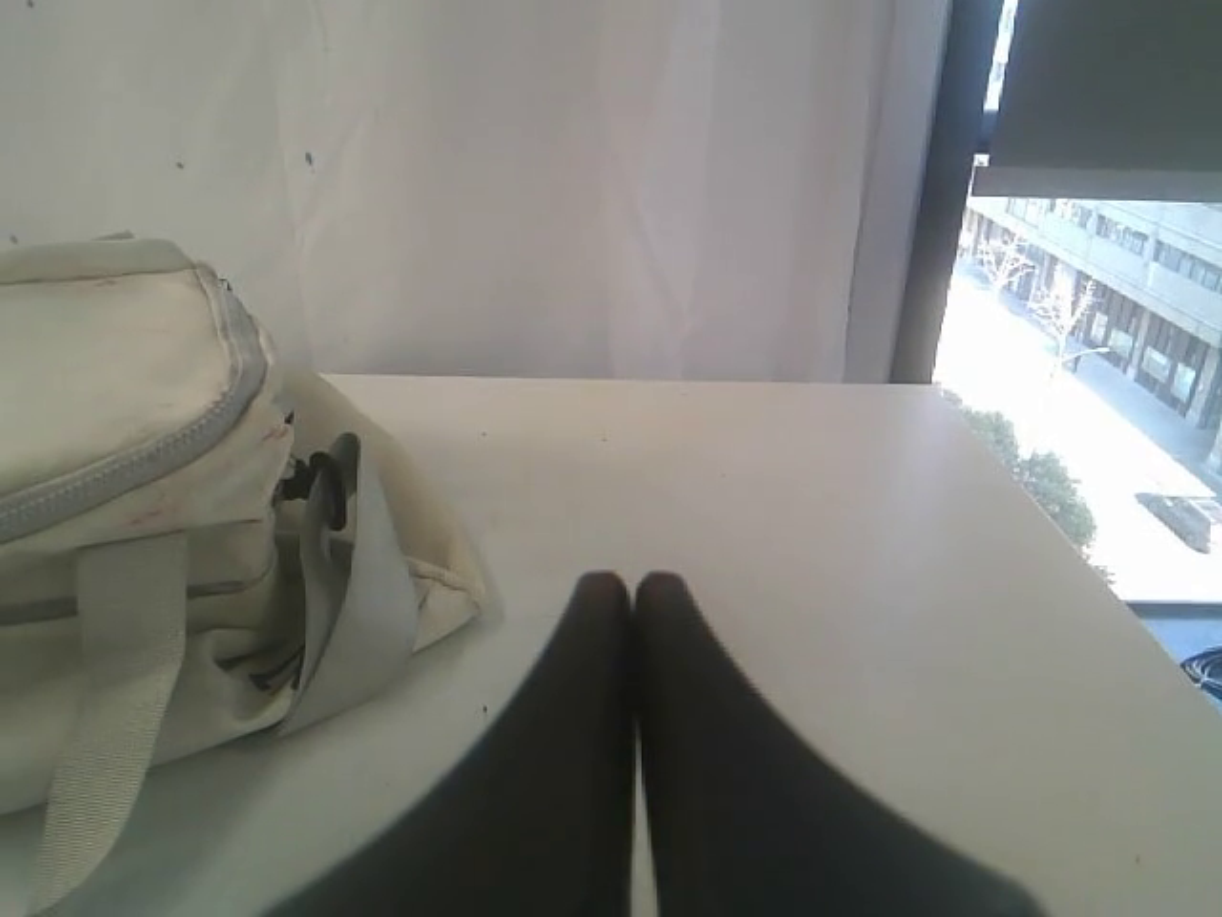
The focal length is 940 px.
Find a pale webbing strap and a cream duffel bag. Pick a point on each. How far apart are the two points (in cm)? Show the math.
Pale webbing strap: pixel (128, 581), depth ~ 36.3 cm
Cream duffel bag: pixel (231, 558), depth ~ 39.8 cm
Difference across the image ~ 2.5 cm
Depth difference = 39.8 - 36.3 = 3.5 cm
Distance = sqrt(difference across the image**2 + depth difference**2) = sqrt(2.5**2 + 3.5**2) = 4.3 cm
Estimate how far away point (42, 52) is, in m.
0.67
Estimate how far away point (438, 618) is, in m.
0.45
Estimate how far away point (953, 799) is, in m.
0.37
